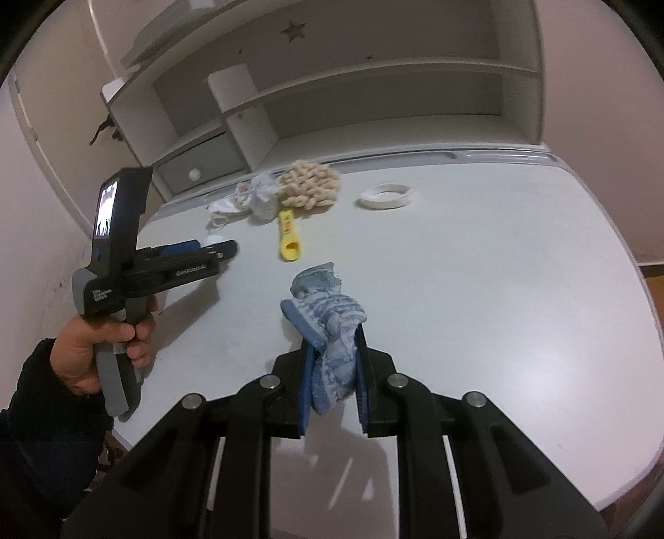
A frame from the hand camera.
The distance between the lens and point (495, 248) is 179 mm.
The camera is separated from point (478, 336) by 143 mm.
Straight-line distance, point (241, 217) to point (506, 177): 332 mm.
The distance from the camera to point (543, 265) is 154 mm.
Between point (118, 301) and point (241, 217), the one more in the foreground is point (118, 301).
From where the picture was taken, point (506, 177) is about 229 mm away.
